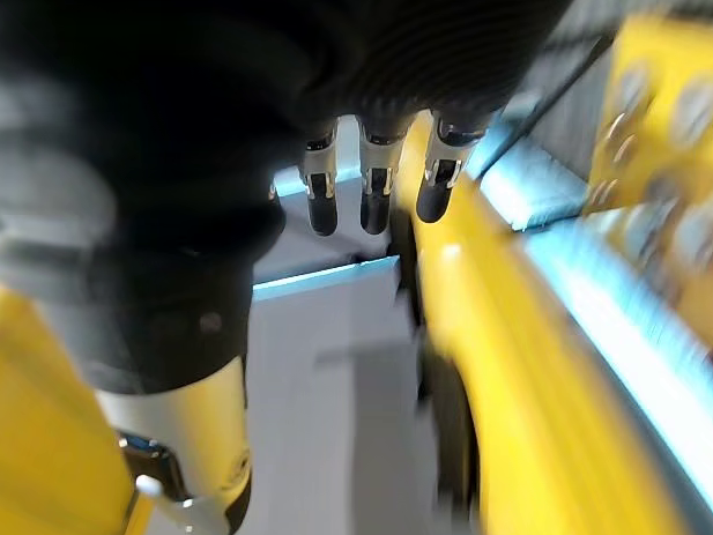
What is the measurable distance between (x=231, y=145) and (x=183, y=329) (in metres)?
0.039

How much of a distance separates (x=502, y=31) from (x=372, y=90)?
29 millimetres

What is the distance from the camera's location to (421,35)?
68 mm

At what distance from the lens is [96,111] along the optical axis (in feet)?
0.156

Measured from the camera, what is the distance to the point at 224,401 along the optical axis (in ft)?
0.293

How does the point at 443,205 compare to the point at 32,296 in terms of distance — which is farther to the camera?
the point at 443,205

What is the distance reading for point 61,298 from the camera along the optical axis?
63mm

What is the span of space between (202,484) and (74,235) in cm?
8.9

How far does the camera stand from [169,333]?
0.070 metres

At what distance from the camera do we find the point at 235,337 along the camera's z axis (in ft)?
0.272

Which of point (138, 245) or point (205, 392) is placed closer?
point (138, 245)

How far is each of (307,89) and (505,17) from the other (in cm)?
4.4

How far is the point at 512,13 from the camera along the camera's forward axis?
7.4 centimetres

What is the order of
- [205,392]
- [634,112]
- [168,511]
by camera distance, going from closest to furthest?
[205,392] < [168,511] < [634,112]

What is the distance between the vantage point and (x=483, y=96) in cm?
8.7

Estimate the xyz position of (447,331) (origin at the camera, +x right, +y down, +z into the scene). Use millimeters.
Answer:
(105, 74, 403)

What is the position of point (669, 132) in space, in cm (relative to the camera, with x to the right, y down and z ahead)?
(52.0, -22.4, 59.4)

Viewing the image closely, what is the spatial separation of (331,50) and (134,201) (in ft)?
0.131

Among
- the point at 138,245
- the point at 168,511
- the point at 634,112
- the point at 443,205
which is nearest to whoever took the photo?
the point at 138,245

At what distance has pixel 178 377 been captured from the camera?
0.248 ft

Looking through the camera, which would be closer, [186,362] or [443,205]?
[186,362]

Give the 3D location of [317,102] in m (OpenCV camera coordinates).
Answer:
(-0.007, -0.030, 0.065)

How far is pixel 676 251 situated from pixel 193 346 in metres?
0.762
